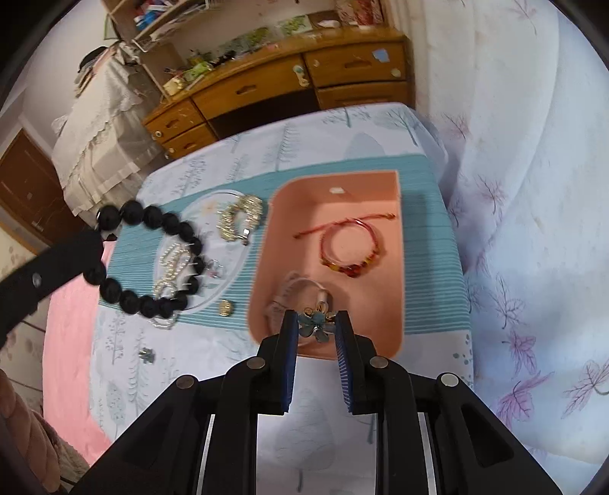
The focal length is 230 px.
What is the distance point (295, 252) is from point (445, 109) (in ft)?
1.691

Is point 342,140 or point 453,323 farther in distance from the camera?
point 342,140

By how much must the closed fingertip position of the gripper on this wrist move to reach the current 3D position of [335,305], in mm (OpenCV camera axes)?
(19, 5, 92)

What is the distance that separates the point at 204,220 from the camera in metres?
0.336

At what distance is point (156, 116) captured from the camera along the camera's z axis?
2.428ft

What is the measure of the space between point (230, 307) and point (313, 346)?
10.7 centimetres

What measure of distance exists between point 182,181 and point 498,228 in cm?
58.2

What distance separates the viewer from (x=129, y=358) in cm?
26.9

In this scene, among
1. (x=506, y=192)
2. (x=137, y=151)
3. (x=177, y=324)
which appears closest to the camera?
(x=177, y=324)

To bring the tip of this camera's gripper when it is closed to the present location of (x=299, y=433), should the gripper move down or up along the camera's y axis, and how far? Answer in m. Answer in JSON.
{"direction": "down", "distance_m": 0.125}

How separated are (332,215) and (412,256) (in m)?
0.101

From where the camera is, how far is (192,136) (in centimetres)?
88.5

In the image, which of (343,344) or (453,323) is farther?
(453,323)

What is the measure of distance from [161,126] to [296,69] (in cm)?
70.0

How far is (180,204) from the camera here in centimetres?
38.1

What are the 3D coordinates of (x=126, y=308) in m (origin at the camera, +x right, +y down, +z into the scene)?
(-0.107, 0.026, 0.099)

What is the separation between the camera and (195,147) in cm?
95.4

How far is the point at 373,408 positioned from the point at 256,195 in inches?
12.29

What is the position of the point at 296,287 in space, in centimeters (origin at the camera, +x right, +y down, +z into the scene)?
(-1.9, 2.6, 23.9)

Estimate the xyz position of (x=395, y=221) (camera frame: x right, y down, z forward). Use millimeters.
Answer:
(88, -44, 240)

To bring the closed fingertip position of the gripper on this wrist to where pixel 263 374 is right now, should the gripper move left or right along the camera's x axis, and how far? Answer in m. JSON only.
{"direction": "left", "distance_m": 0.019}

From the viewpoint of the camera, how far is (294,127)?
379 mm

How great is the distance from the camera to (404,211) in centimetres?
24.5

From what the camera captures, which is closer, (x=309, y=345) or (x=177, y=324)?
(x=309, y=345)

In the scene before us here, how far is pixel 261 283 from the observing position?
0.212m

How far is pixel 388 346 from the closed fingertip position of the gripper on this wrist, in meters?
0.096

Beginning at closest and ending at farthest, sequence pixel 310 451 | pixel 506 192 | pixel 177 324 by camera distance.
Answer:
pixel 310 451 → pixel 177 324 → pixel 506 192
